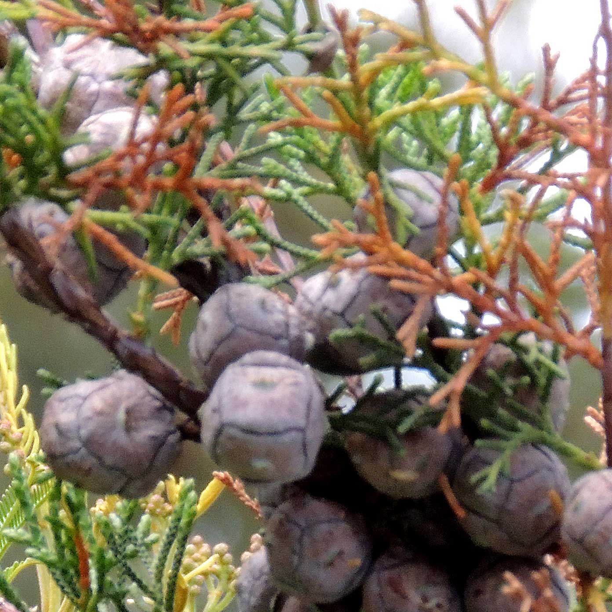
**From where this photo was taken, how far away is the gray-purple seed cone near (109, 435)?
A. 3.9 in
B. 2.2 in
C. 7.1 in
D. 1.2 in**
A. 3.9 in

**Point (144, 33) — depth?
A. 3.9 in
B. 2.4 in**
A. 3.9 in

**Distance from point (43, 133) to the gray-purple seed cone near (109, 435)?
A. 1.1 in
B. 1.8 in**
A. 1.1 in

